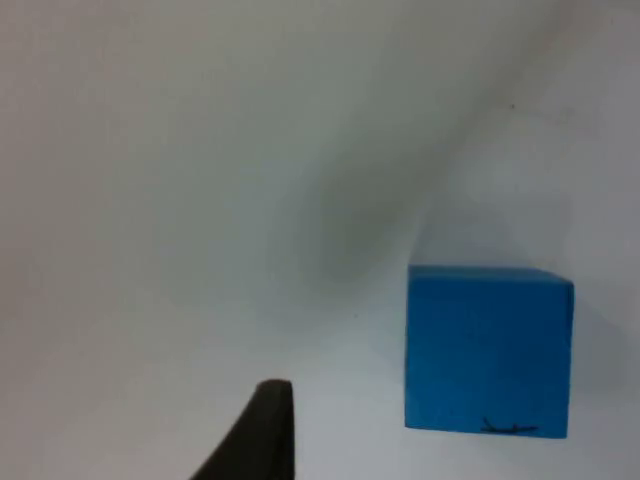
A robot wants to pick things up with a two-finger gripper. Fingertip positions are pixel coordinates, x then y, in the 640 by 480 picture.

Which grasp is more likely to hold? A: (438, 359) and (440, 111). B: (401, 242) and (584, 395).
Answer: B

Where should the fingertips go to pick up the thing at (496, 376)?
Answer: [[374, 332], [580, 348]]

